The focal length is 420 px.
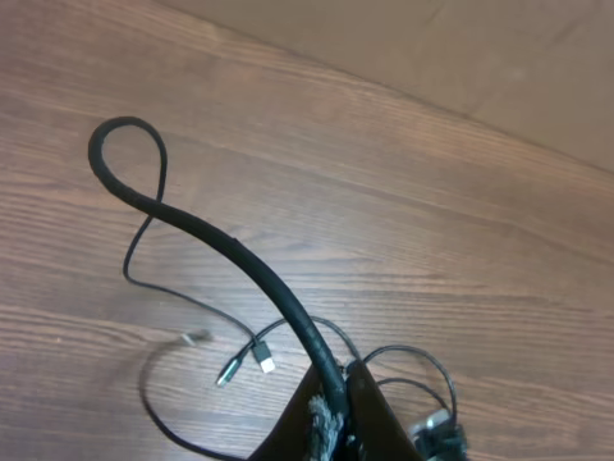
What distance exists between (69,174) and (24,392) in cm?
20.6

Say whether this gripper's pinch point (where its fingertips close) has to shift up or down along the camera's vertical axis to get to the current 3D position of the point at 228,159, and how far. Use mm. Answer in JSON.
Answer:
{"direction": "up", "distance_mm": 116}

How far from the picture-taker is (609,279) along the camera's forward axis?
61.7cm

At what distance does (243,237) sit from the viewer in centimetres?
47.3

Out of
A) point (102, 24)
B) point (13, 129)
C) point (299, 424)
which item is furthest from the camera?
point (102, 24)

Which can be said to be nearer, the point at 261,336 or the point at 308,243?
the point at 261,336

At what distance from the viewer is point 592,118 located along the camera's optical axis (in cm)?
56.9

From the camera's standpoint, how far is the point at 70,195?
1.432 feet

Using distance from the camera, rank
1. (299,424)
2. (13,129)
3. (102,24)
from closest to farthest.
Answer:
(299,424) → (13,129) → (102,24)

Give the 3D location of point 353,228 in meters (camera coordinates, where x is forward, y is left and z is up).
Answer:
(0.514, -0.059, 0.002)

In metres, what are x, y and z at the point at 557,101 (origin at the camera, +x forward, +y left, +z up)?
(0.553, -0.352, 0.181)

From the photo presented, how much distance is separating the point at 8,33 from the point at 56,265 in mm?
256

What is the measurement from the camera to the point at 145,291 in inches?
16.95

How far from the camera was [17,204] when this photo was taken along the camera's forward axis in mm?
421

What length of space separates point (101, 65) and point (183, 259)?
237 mm

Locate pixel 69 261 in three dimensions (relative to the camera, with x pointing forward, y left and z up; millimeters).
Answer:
(420, 227, -30)

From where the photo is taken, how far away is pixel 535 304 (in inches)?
22.14

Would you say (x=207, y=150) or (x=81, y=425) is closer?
(x=81, y=425)

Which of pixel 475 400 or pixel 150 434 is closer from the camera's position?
pixel 150 434

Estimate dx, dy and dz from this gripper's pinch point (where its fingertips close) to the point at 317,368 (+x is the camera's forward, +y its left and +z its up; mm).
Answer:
(-12, 6, 7)

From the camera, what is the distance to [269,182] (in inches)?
19.66

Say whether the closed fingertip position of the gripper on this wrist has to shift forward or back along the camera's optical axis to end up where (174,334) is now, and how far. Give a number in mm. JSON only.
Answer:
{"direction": "forward", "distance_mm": 332}

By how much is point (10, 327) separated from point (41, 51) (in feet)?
0.94

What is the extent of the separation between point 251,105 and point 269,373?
0.32m

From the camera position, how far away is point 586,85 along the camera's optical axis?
512 mm

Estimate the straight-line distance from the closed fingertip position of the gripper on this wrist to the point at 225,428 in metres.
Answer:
0.37

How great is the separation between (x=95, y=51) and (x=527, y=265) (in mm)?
617
